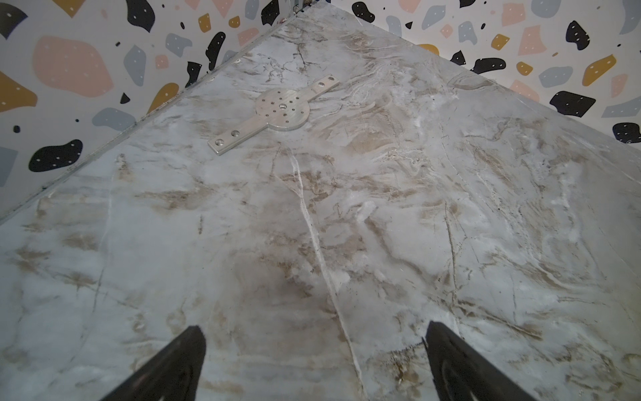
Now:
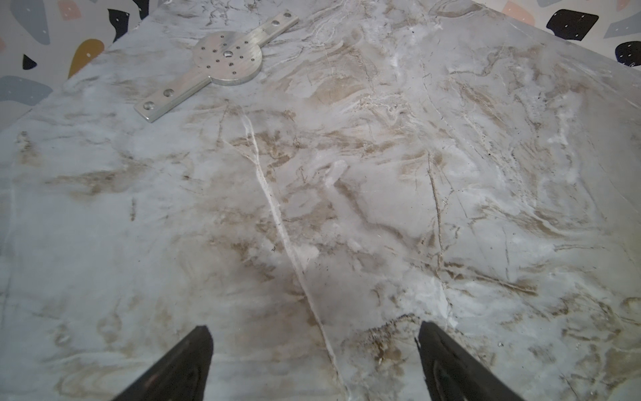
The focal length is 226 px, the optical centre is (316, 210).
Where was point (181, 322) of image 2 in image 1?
[233, 324]
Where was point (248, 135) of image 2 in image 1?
[295, 173]
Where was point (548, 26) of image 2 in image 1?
[551, 103]
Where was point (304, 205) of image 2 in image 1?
[339, 236]
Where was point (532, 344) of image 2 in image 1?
[537, 385]
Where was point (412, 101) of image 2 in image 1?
[431, 157]
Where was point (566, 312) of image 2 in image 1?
[569, 359]
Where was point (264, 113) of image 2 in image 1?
[309, 156]
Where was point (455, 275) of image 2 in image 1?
[467, 312]
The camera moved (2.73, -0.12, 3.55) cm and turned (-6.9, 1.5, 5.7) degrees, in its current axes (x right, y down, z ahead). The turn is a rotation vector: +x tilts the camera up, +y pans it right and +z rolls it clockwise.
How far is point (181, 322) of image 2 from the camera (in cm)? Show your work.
In image 1: (233, 324)
Lens distortion: small, but non-square pixels can throw off triangulation
Estimated depth ≈ 14.9 cm
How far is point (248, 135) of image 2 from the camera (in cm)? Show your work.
In image 1: (295, 173)
Lens distortion: small
Without the rotation = (295, 173) rotated by (6.9, -1.5, -5.7) degrees = (283, 147)
Shift in x = 283 − 248 = 35 px
Pixels from centre = 283 − 316 = -33 px
Depth = (focal length × move right − pixels from centre × move ahead) ÷ shift = (226 × 2.73 − (-33) × 3.55) ÷ 35 = (616.98 − (-117.15)) ÷ 35 = 734.13 ÷ 35 = 21.0 cm
